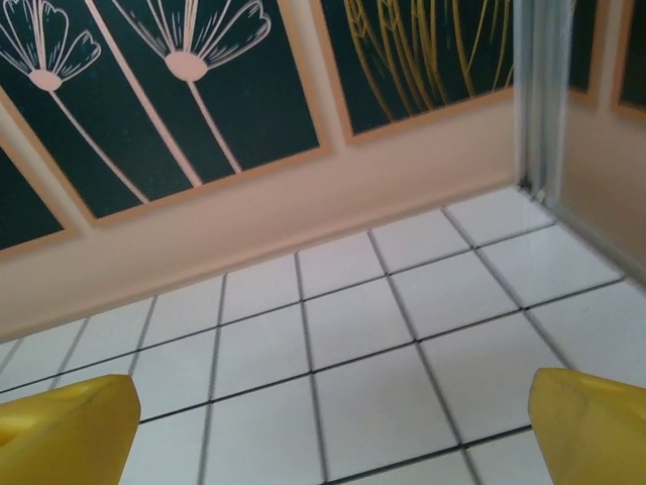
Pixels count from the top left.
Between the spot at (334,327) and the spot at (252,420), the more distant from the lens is the spot at (334,327).
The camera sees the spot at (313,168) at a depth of 51.9 centimeters.
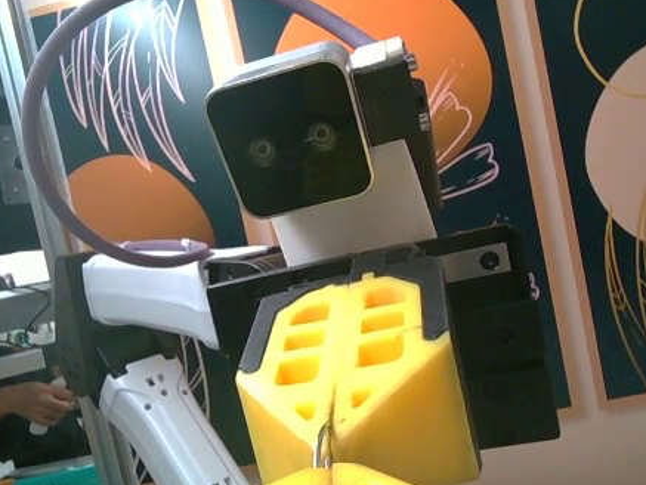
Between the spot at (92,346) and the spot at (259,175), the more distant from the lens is the spot at (92,346).
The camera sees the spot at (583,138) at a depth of 69.8 centimeters.
